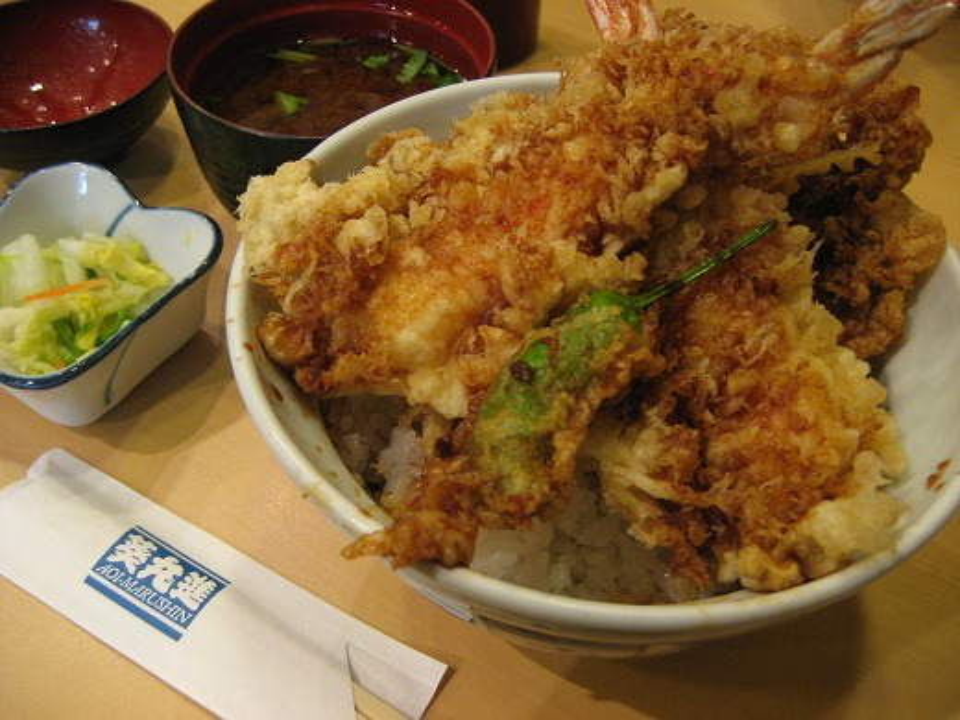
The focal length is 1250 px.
Along its longest axis, how long is the green pepper tempura at 567,388 in inches? Roughly is fine. Number only. Answer: 3
Which one is farther, camera-wise: the sliced carrot or the green pepper tempura at 567,388? Answer: sliced carrot
